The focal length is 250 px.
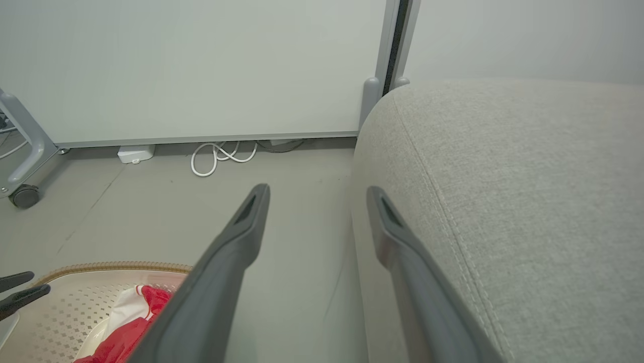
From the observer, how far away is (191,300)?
0.060 meters

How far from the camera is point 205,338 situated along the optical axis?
0.184 feet

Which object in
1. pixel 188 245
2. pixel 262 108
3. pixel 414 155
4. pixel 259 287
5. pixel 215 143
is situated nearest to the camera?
pixel 414 155

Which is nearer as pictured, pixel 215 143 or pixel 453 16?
pixel 453 16

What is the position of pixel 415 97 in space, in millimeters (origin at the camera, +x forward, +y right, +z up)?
(328, 130, 113)

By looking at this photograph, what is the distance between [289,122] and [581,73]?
31.64 inches

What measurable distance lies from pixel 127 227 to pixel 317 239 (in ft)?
1.501

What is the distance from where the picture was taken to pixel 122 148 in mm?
737

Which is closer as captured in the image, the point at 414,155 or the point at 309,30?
the point at 414,155

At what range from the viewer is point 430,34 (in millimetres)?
550

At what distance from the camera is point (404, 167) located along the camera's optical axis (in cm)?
25.7

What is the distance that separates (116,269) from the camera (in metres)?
0.350

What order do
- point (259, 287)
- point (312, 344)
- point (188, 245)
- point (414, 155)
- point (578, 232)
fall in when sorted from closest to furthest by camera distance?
point (578, 232) → point (414, 155) → point (312, 344) → point (259, 287) → point (188, 245)

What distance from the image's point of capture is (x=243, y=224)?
8.3cm

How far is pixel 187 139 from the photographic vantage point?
0.717 meters

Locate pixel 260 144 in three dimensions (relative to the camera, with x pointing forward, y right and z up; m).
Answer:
(0.806, -0.192, 0.118)

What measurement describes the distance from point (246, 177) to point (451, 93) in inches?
21.83

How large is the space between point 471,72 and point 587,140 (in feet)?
1.595

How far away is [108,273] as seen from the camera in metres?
0.352

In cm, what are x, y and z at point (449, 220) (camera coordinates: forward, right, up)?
(19.1, 10.2, -3.1)

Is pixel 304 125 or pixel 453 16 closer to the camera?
pixel 453 16

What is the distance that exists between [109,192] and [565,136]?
923 mm

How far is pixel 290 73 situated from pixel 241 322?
547mm
